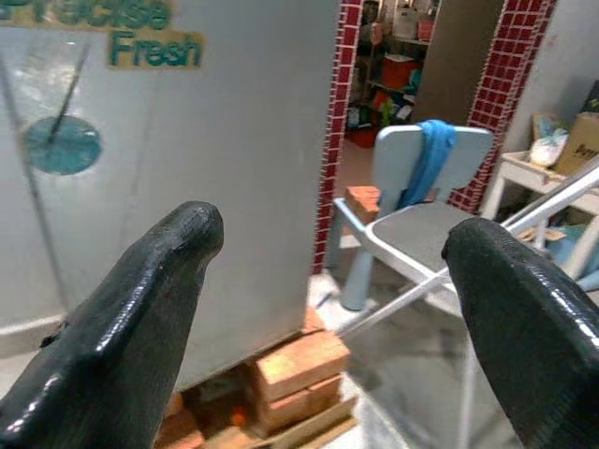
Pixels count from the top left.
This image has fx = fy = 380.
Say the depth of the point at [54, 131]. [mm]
about 430mm
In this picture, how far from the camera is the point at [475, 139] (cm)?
about 109.0cm
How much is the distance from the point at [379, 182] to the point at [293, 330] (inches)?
about 18.8in
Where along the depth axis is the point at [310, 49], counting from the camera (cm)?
about 58.7cm
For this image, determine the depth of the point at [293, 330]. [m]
about 0.886m
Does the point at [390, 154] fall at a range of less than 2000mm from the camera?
yes
